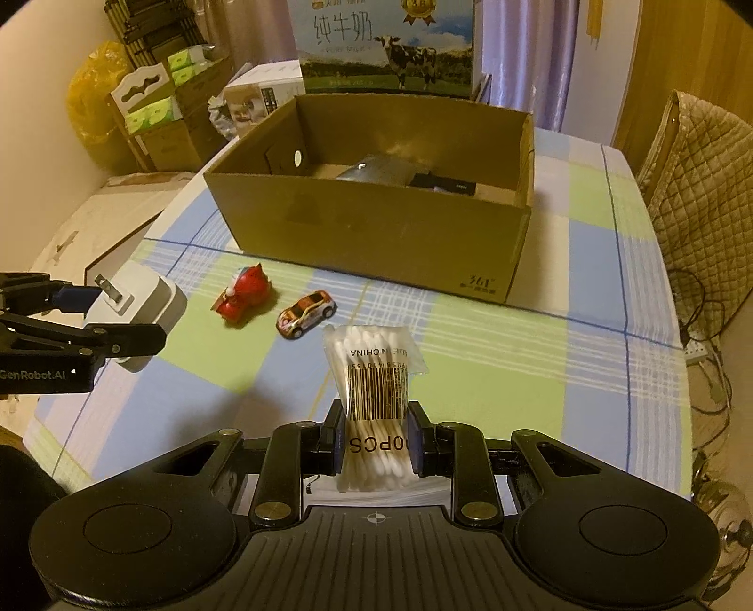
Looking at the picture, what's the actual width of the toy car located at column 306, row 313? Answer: 1.2 inches
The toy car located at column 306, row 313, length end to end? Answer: 2.6 inches
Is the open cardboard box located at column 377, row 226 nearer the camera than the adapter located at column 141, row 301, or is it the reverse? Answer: the adapter
